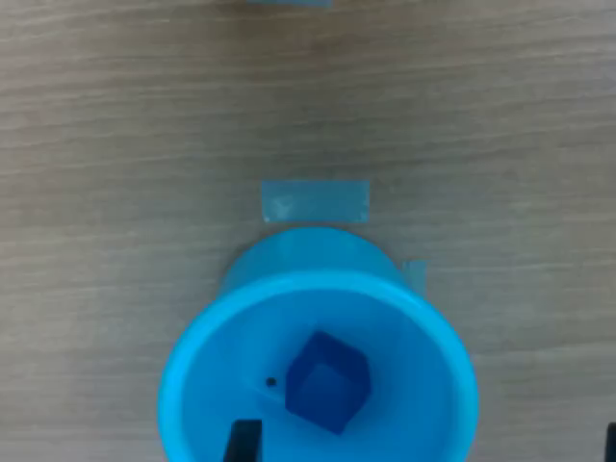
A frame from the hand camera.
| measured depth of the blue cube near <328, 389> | 23 cm |
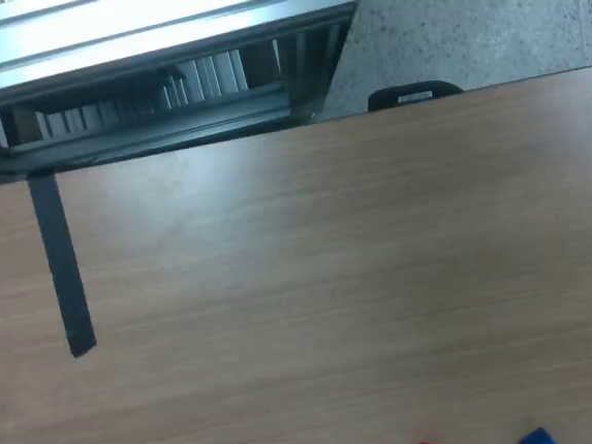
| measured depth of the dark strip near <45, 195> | 54 cm |
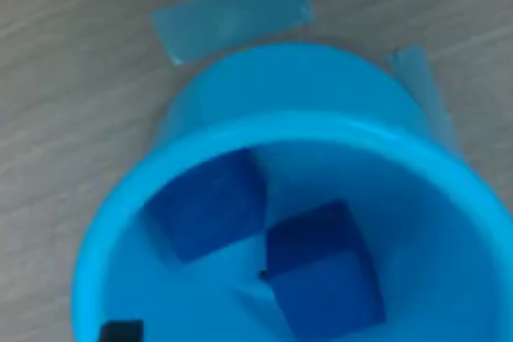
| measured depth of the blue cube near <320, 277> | 23 cm |
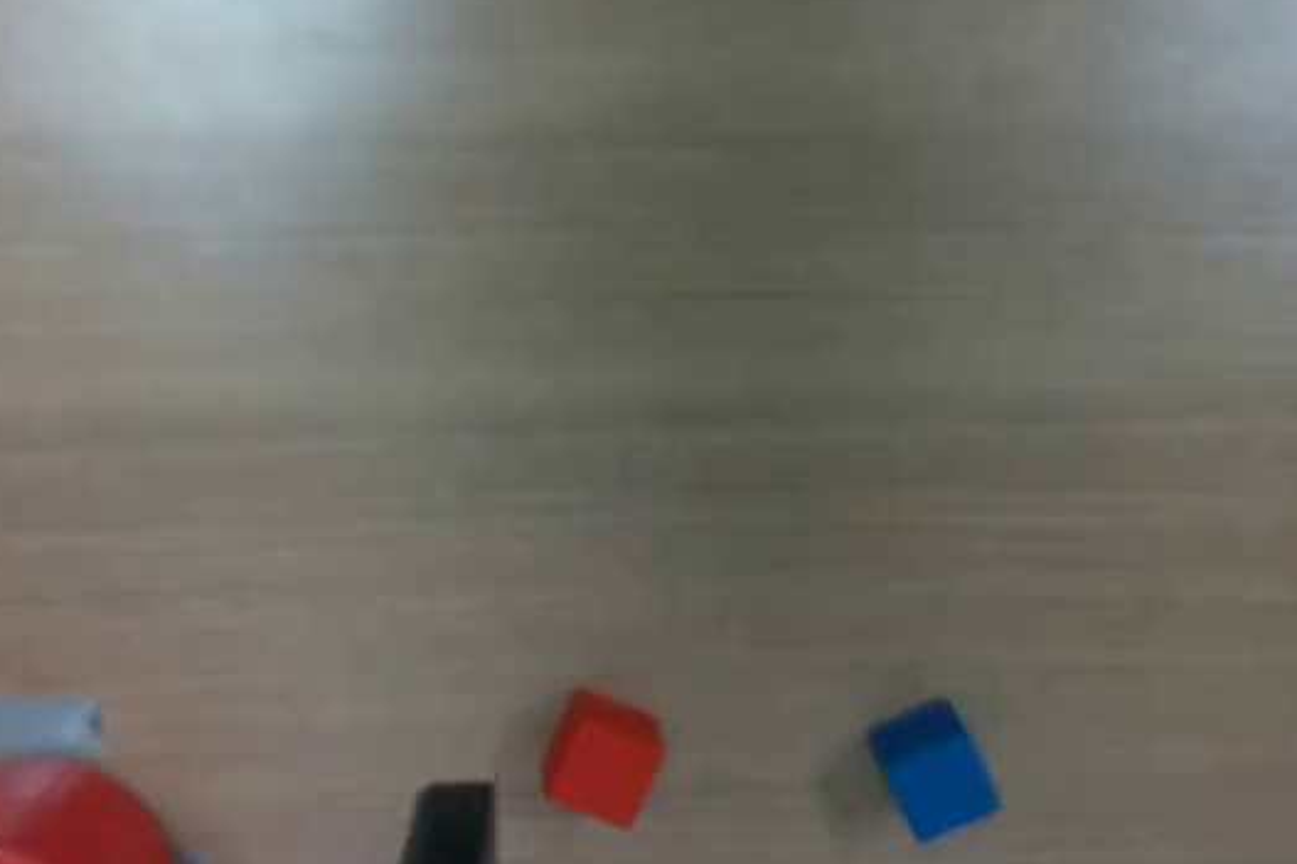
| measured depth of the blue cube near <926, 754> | 42 cm |
